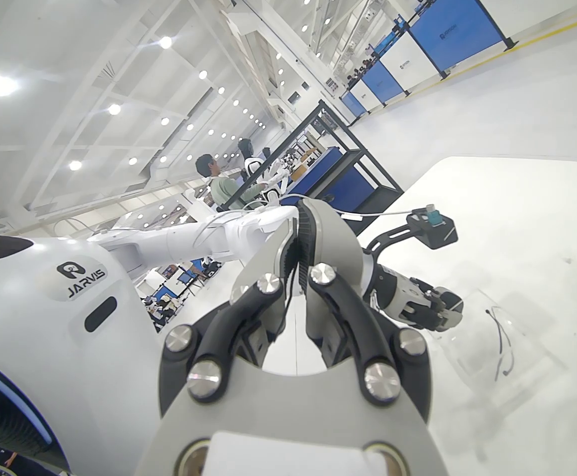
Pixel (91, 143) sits 376.9cm from the camera.
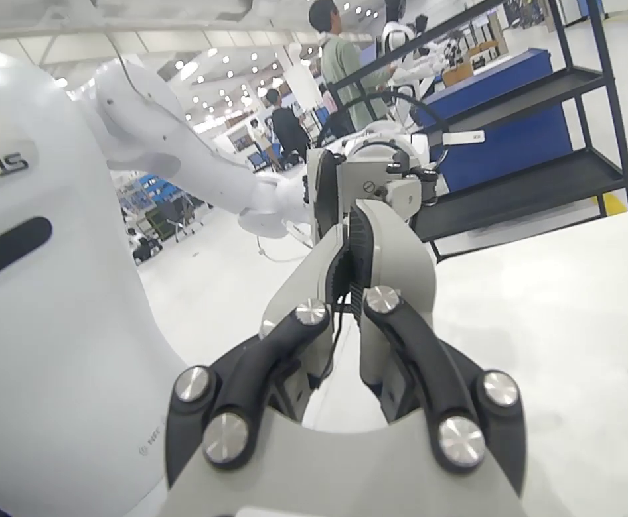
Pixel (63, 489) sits 29.5cm from the camera.
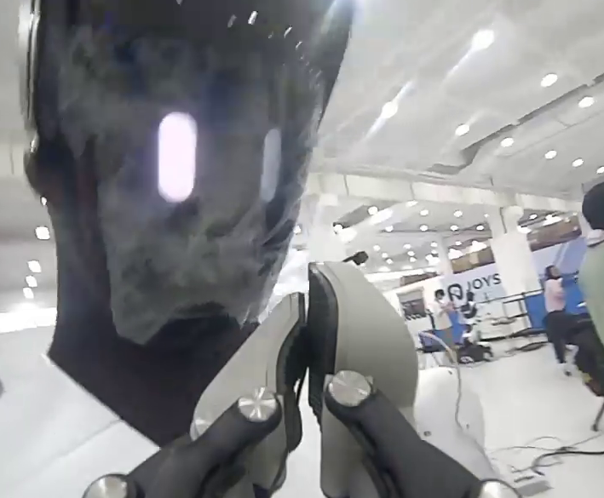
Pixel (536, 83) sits 497.8cm from the camera.
